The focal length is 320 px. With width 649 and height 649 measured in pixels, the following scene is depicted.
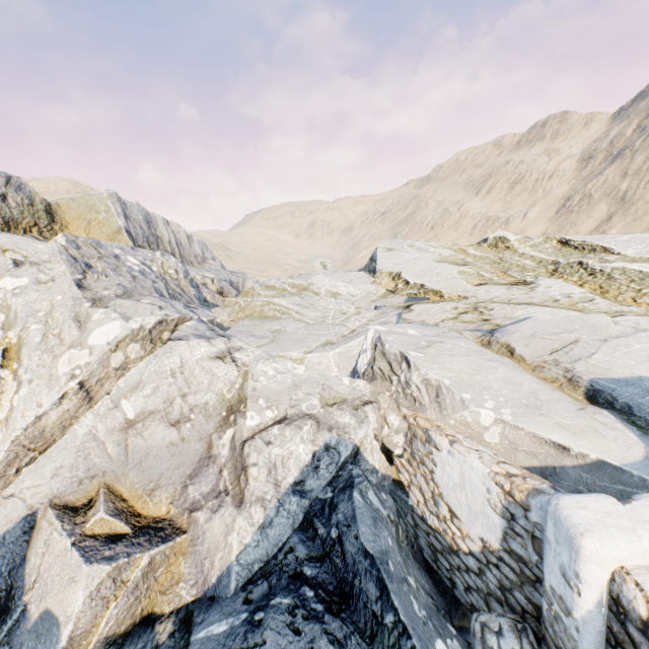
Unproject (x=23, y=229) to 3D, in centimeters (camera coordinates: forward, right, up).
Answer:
(1545, -1431, 451)

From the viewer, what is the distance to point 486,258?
14.2 meters

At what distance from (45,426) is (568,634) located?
357 inches

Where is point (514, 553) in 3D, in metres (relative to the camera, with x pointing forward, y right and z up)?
(4.28, 2.51, -3.02)

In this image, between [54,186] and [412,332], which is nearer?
[412,332]

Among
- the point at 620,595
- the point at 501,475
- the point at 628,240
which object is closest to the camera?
the point at 620,595

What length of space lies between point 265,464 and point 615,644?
4527 mm

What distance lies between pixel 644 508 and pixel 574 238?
12344 mm

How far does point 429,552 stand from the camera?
6355mm

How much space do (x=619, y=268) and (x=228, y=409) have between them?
12902 millimetres

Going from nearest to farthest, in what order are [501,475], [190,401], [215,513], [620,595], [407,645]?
[620,595], [407,645], [501,475], [215,513], [190,401]

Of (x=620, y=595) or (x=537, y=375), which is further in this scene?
(x=537, y=375)

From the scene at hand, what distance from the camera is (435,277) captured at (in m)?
13.1

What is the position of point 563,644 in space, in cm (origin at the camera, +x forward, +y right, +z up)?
(349, 257, -345)

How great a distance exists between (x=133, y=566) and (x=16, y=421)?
3939 millimetres

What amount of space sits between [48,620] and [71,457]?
2524 mm

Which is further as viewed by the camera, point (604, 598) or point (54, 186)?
point (54, 186)

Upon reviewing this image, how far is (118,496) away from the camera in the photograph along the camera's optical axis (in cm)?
598

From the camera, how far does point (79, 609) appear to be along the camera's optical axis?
14.4ft

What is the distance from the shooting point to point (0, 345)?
755cm

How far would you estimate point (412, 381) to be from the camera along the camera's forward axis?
250 inches

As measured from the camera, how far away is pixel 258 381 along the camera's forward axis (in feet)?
22.0

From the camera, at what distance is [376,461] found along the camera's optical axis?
5.95 meters
